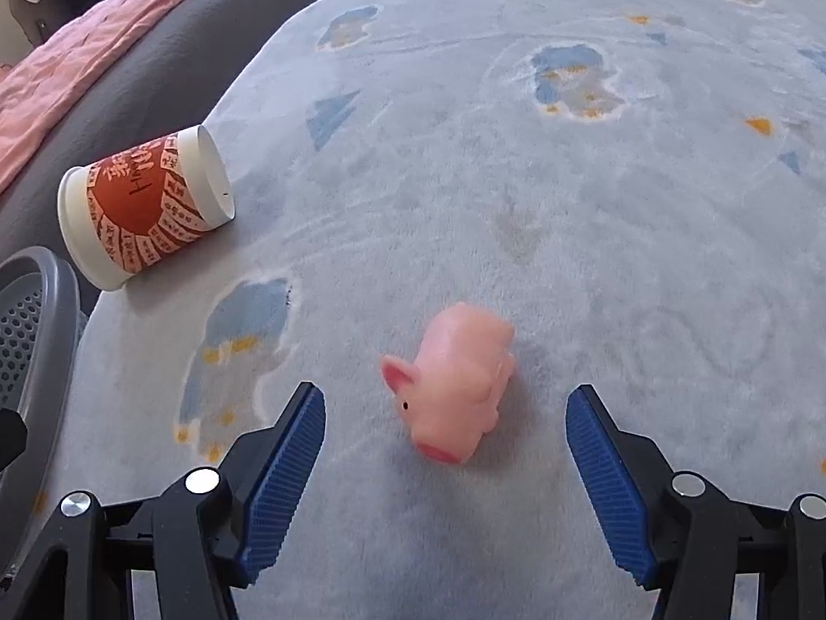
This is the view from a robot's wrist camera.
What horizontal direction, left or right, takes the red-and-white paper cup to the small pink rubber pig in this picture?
right
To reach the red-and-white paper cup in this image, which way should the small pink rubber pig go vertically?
up
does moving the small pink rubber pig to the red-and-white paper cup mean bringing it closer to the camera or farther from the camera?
farther
